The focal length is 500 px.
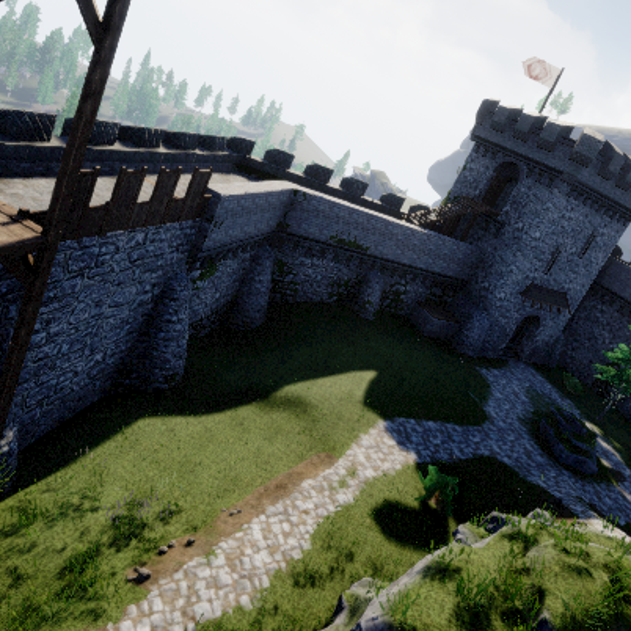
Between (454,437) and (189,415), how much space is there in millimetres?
12386

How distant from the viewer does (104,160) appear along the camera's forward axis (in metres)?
19.5

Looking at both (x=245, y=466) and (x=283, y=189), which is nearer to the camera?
(x=245, y=466)

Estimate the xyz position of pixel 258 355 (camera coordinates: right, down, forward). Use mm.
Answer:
(-2914, 1992, 27573)

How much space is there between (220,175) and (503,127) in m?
21.7

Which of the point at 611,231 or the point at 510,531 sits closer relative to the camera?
the point at 510,531

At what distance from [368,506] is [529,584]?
800 cm

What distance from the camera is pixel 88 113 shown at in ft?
36.3

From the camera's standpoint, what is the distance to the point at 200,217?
68.1ft

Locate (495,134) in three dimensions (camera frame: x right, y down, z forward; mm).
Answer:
(13911, -14057, 36382)

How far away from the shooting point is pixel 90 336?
18470 millimetres

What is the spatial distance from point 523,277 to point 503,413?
11.1 m

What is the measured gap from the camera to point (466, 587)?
10409mm

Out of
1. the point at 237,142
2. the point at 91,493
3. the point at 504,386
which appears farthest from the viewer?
the point at 504,386

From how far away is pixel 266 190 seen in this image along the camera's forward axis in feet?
79.4

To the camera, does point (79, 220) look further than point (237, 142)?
No

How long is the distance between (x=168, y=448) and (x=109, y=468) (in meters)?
2.49

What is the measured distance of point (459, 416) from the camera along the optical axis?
26595mm

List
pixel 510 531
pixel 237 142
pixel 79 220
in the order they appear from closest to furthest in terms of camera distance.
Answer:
pixel 510 531
pixel 79 220
pixel 237 142

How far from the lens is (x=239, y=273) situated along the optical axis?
28.4 m

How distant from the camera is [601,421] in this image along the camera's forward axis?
115 feet

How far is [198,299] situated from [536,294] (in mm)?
24465

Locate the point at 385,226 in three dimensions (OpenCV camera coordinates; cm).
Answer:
(455, -578, 3150)
